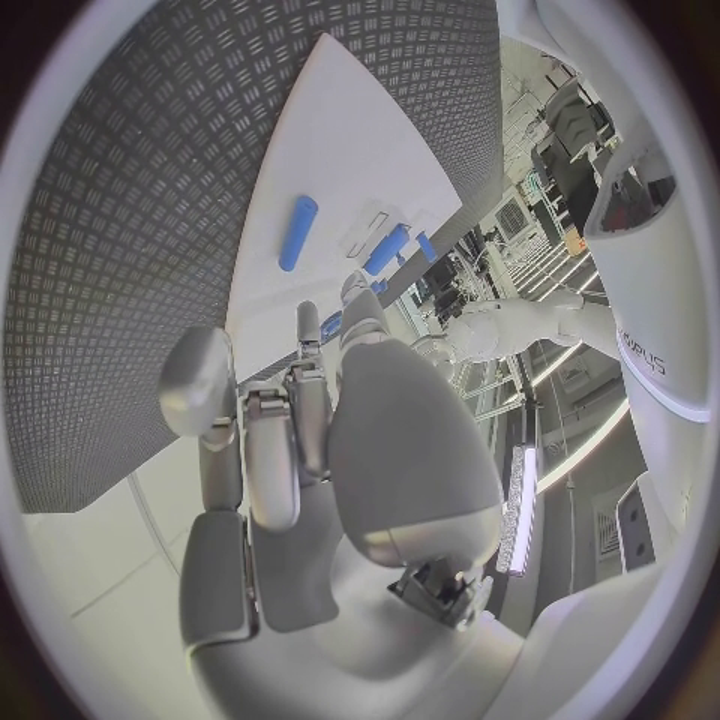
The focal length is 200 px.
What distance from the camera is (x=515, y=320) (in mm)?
356

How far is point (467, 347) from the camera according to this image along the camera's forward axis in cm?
37.5

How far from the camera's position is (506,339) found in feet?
1.184
